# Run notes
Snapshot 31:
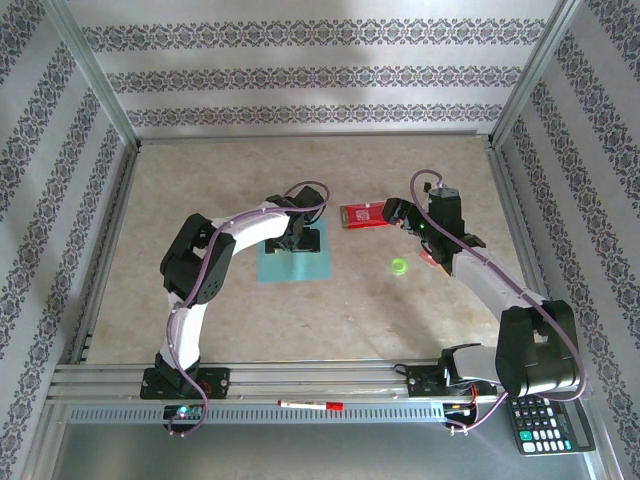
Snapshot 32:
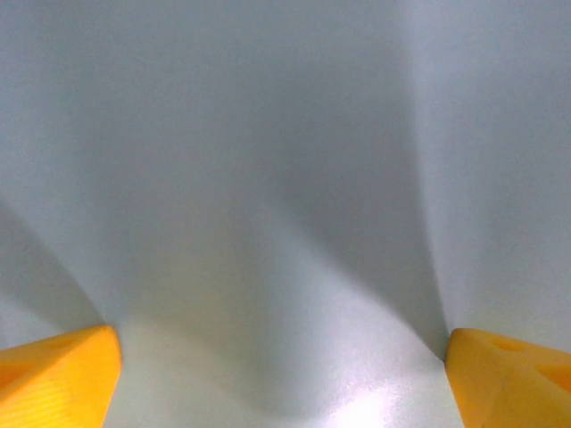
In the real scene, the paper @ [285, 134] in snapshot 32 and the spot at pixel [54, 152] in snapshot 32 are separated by 5.5 cm, point to point.
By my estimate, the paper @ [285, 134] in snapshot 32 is 8.1 cm from the camera.
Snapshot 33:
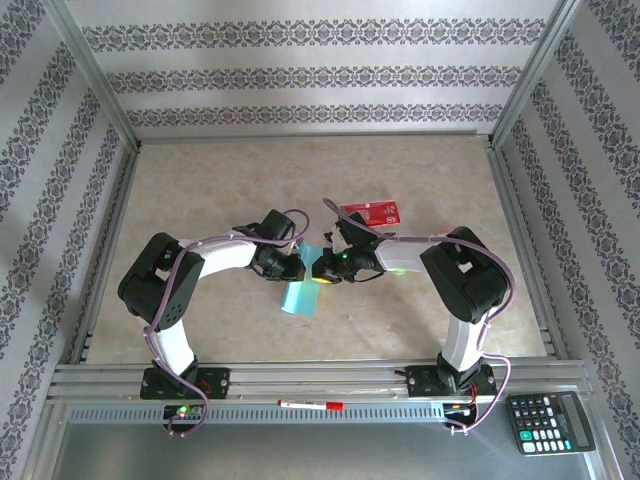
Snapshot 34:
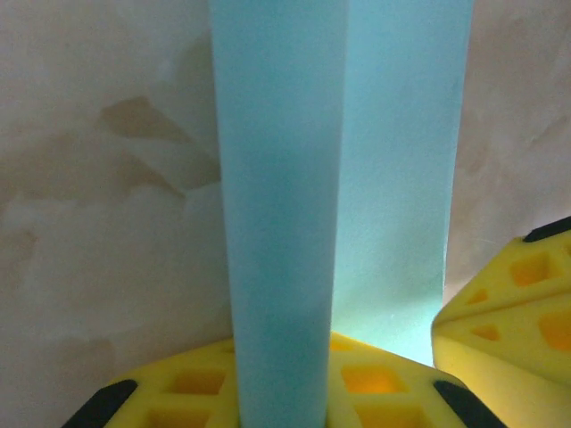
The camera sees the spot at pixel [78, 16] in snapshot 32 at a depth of 7.6 cm.
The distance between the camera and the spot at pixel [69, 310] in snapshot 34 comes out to 6.7 cm.
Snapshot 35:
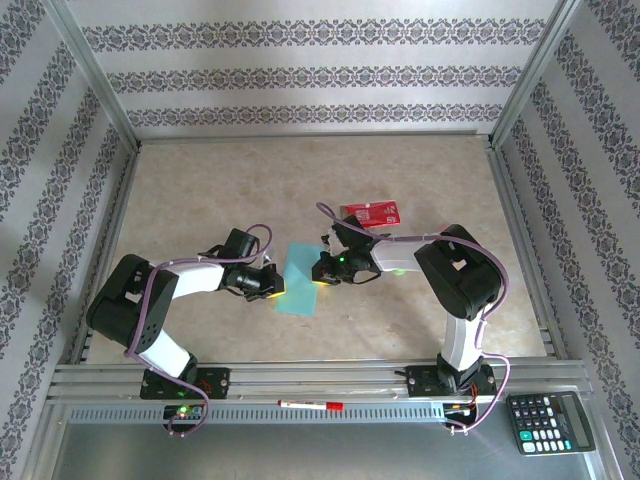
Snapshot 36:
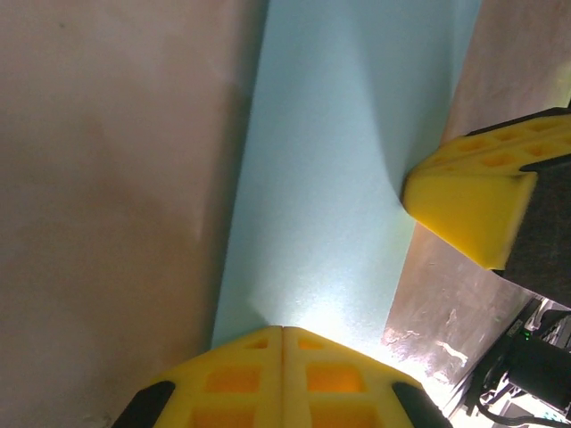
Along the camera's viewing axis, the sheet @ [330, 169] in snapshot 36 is 9.9 cm out.
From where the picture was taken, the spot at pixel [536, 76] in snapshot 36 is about 19.1 cm away.
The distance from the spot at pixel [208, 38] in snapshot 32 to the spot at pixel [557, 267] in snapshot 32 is 10.1 cm.
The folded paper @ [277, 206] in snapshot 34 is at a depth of 4.5 cm.
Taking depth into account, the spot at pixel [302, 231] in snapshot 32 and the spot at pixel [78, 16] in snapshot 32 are 6.9 cm apart.
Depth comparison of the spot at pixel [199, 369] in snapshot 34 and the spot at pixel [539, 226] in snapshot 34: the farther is the spot at pixel [539, 226] in snapshot 34.
